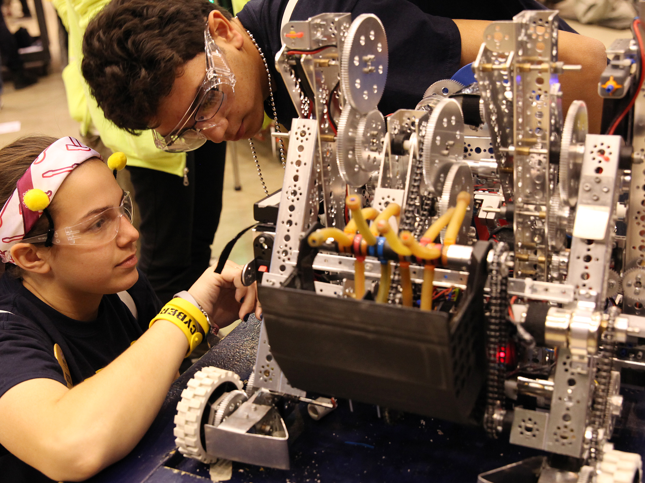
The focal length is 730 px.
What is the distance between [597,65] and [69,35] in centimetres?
156

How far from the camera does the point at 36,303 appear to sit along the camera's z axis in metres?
1.29

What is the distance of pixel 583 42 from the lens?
1.26 m

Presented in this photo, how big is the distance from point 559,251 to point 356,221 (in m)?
0.29

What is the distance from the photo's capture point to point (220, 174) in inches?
89.4

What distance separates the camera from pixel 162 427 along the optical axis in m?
1.15

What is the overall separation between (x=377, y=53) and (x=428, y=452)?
0.57 metres

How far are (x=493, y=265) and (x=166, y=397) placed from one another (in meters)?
0.63

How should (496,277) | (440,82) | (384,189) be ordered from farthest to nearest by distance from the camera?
(440,82) > (384,189) > (496,277)

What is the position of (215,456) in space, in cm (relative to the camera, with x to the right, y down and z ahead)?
(-15, 31, 103)

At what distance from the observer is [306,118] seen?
1102 millimetres

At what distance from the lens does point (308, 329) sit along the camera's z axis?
85 cm

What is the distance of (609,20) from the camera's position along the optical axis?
6493 mm

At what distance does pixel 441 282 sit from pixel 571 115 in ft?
0.84

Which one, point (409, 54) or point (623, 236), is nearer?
point (623, 236)

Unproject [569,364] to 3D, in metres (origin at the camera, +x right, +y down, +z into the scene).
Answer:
(0.30, 0.15, 0.89)

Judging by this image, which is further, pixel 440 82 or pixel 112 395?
pixel 440 82

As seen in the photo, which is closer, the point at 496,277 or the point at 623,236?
the point at 496,277

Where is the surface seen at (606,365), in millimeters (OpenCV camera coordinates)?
(353, 154, 917)

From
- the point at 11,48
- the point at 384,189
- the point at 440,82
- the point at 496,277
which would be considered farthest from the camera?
the point at 11,48

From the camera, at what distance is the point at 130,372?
109 centimetres

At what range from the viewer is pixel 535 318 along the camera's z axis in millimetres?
876

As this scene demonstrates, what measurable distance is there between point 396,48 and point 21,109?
526 centimetres
